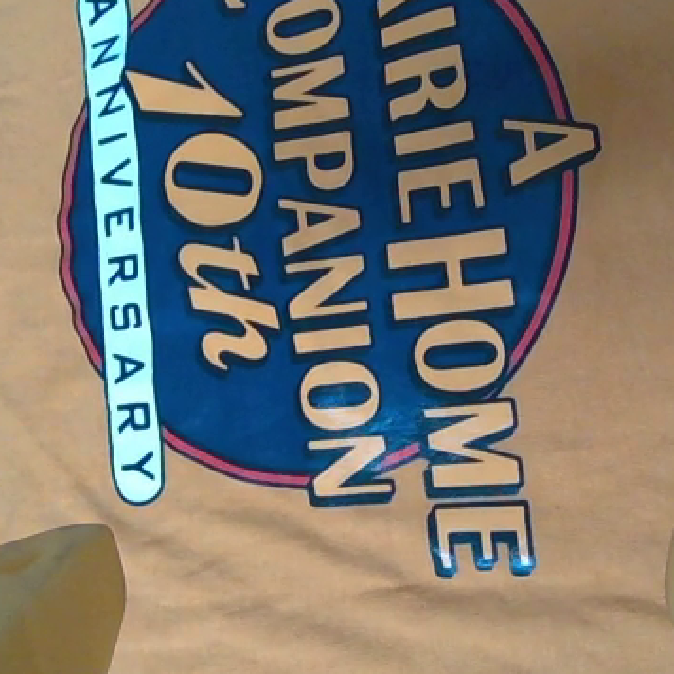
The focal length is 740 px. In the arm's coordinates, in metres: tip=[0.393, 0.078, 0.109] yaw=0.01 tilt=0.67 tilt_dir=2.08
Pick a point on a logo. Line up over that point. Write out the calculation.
Logo: at (332, 150)
Going straight down, the gripper lands at: (528, 467)
Gap right in the image ≈ -0.050 m
Gap up in the image ≈ 0.085 m
Image right, in the arm's axes = (cos(yaw), sin(yaw)) = (cos(0.01), sin(0.01)) = (1.000, 0.010)
Image up, in the arm's axes = (-sin(yaw), cos(yaw)) = (-0.010, 1.000)
Move = gap right * image right + gap up * image up = -0.050 * (1.000, 0.010) + 0.085 * (-0.010, 1.000) = (-0.051, 0.085) m
New position = tip + move = (0.393, 0.078) + (-0.051, 0.085) = (0.342, 0.163) m
Distance to move = sqrt((-0.051)^2 + 0.085^2) = 0.099 m
Already lined up (within 0.02 m)? 0.099 >= 0.02, so no
